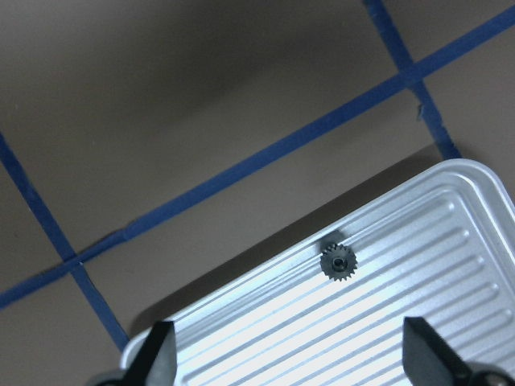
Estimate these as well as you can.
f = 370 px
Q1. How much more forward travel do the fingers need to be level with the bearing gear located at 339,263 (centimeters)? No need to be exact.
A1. 6 centimeters.

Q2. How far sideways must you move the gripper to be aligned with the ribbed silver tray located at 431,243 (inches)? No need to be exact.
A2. 4 inches right.

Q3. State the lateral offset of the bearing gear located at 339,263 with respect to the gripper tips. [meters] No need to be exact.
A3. 0.03 meters right.

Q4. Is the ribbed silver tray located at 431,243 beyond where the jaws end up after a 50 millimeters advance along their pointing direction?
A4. Yes.

